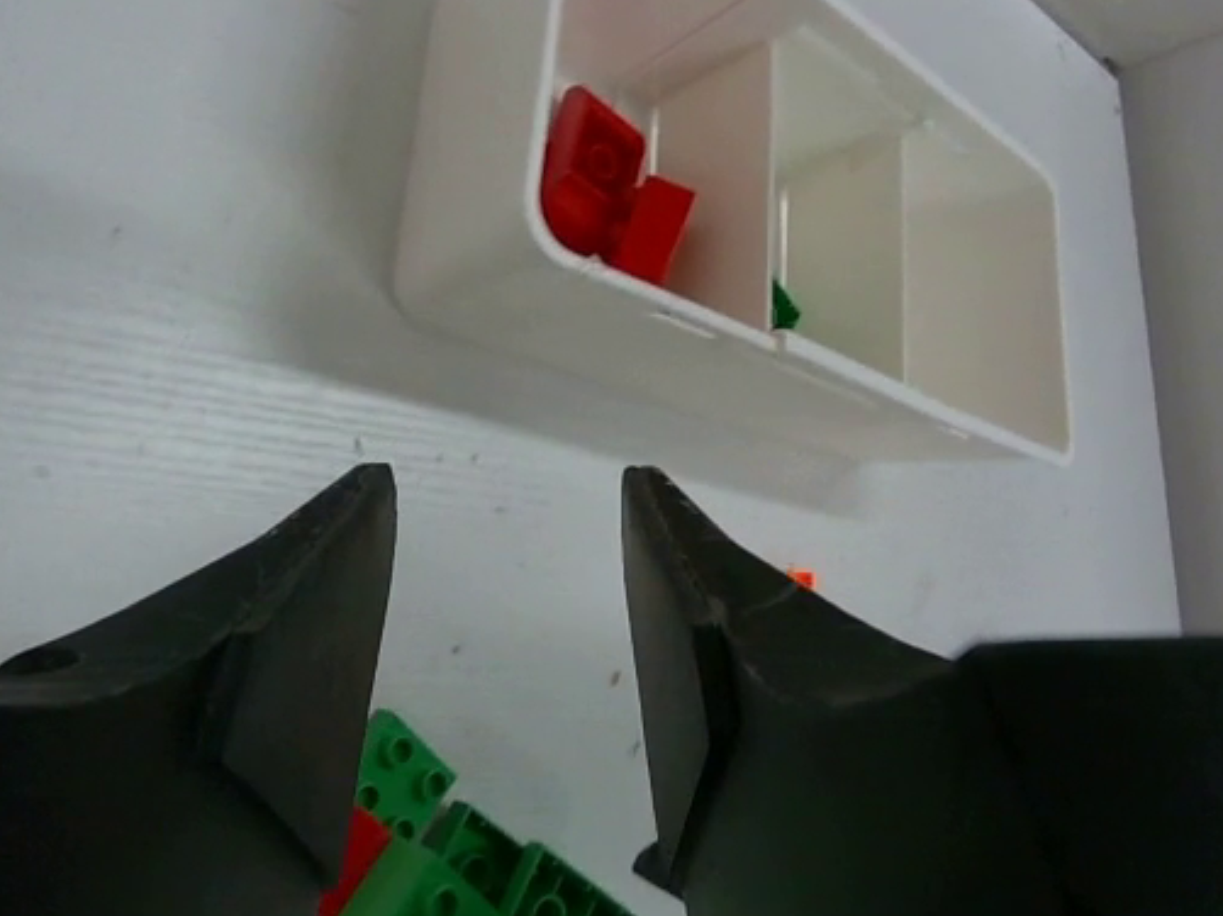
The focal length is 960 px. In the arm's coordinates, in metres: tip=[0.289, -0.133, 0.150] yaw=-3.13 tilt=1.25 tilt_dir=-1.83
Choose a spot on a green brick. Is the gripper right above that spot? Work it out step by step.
Green brick: at (410, 905)
Where the gripper would land: (207, 553)
Gap right in the image ≈ 0.030 m
Gap up in the image ≈ -0.080 m
Image right, in the arm's axes = (cos(yaw), sin(yaw)) = (cos(-3.13), sin(-3.13)) = (-1.000, -0.012)
Image up, in the arm's axes = (-sin(yaw), cos(yaw)) = (0.012, -1.000)
Move = gap right × image right + gap up × image up = 0.030 × (-1.000, -0.012) + (-0.080) × (0.012, -1.000) = (-0.031, 0.080) m
Goal = tip + move = (0.289, -0.133) + (-0.031, 0.080) = (0.258, -0.053) m
Distance to move = √((-0.031)² + 0.080²) = 0.086 m
Lined up (within 0.02 m)? 0.086 ≥ 0.02, so no
